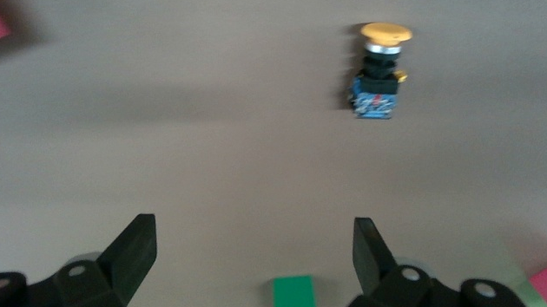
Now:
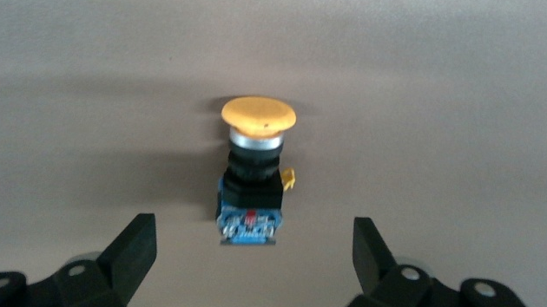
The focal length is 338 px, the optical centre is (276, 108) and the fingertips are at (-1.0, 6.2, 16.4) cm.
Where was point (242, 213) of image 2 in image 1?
[372, 97]
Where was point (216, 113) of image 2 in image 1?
[354, 34]
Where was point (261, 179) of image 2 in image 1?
[384, 75]
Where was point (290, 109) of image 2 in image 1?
[405, 29]
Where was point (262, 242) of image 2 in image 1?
[382, 117]
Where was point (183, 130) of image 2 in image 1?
[331, 46]
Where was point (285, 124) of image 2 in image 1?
[406, 37]
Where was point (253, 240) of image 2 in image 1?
[376, 115]
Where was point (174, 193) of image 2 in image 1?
[321, 90]
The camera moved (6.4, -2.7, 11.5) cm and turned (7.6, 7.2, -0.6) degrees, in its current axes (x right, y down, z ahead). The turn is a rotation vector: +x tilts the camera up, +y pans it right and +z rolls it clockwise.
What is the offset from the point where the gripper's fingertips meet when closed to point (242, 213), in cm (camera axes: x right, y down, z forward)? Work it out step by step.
Same point in image 1: (372, 97)
Lens distortion: small
Corrected for the turn = (372, 97) rotated by (-7.6, -7.2, 0.6) degrees = (328, 142)
Parallax in x = 328 - 242 = 86 px
Pixels from centre = 328 - 276 = 52 px
Depth = (focal length * move right - pixels from centre * move ahead) / parallax = (338 * 6.4 - 52 * 11.5) / 86 = (2163.2 - 598) / 86 = 1565.2 / 86 = 18.2 cm
Right of the camera = (x - centre x) * depth / focal length = (242 - 276) * 18.2 / 338 = -1.8 cm
Down from the camera = (y - centre y) * depth / focal length = (213 - 108) * 18.2 / 338 = 5.7 cm
From the fingertips = (right, down, depth) - fingertips = (-1.8, 5.7, 18.2) - (-1.0, 6.2, 16.4) = (-0.8, -0.5, 1.8) cm
Is that point where the fingertips would close? no
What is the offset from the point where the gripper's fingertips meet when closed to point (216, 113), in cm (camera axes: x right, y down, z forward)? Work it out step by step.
Same point in image 1: (354, 34)
Lens distortion: small
Corrected for the turn = (354, 34) rotated by (-7.6, -7.2, 0.6) degrees = (310, 82)
Parallax in x = 310 - 216 = 94 px
Pixels from centre = 310 - 276 = 34 px
Depth = (focal length * move right - pixels from centre * move ahead) / parallax = (338 * 6.4 - 34 * 11.5) / 94 = (2163.2 - 391) / 94 = 1772.2 / 94 = 18.9 cm
Right of the camera = (x - centre x) * depth / focal length = (216 - 276) * 18.9 / 338 = -3.4 cm
Down from the camera = (y - centre y) * depth / focal length = (113 - 108) * 18.9 / 338 = 0.3 cm
From the fingertips = (right, down, depth) - fingertips = (-3.4, 0.3, 18.9) - (-1.0, 6.2, 16.4) = (-2.4, -5.9, 2.5) cm
Is that point where the fingertips would close? no
